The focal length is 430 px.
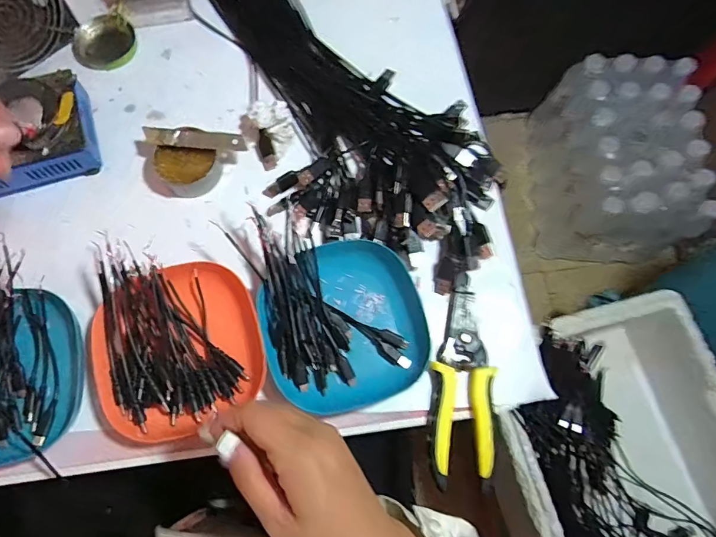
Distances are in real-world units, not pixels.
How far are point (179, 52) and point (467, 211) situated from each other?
1.176 ft

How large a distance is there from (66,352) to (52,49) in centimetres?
33.0

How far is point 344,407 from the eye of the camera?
14.75 inches

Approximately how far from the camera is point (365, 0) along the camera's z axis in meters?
0.502

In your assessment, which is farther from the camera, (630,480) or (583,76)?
(583,76)

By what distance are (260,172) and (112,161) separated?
15.5 cm

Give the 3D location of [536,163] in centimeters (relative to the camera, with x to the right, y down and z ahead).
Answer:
(38.6, -23.1, 100.4)

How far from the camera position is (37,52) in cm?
42.5

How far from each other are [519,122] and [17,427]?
3.535ft

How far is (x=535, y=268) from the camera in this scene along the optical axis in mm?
974

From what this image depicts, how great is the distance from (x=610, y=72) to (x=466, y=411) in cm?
77.2

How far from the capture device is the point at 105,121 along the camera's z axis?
1.419 ft

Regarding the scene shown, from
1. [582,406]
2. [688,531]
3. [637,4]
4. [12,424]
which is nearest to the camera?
[12,424]

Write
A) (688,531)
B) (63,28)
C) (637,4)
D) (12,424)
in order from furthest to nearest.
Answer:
1. (637,4)
2. (688,531)
3. (63,28)
4. (12,424)

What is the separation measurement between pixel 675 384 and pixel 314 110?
1.989 ft

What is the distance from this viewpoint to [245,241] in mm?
414

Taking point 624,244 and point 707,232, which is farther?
point 624,244

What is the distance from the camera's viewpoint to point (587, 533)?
580 millimetres

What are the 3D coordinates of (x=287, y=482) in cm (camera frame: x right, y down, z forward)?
(-4.3, 12.5, 25.1)

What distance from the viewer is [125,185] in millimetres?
421

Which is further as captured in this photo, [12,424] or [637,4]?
[637,4]

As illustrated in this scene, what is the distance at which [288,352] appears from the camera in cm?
37.4

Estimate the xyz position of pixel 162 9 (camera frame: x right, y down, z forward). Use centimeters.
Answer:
(-22.2, -29.2, 46.8)
